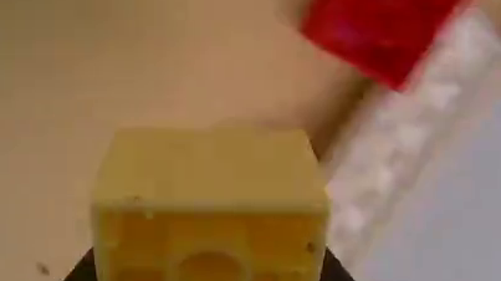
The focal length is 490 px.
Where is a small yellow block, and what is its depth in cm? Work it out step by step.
Position in the image: (209, 219)
Endpoints: (95, 252), (323, 252)
Apparent size = 323 − 95 = 228 px
True size ≈ 3.1 cm
Distance from the camera = focal length × true size ÷ apparent size = 490 × 3.1 ÷ 228 = 6.7 cm
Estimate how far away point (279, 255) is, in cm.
6.6
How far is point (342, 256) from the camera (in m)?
0.151
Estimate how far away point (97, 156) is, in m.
0.148
